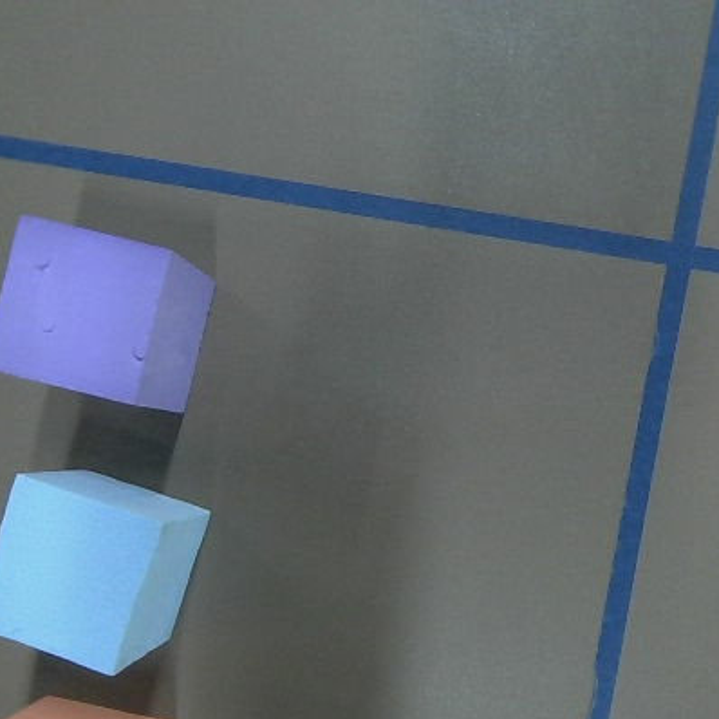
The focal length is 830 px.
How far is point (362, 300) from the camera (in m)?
0.368
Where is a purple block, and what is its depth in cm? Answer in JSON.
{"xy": [103, 315], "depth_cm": 31.3}
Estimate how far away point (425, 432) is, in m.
0.365
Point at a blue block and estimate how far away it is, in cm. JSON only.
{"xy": [94, 555], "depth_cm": 30.7}
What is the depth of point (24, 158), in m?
0.381
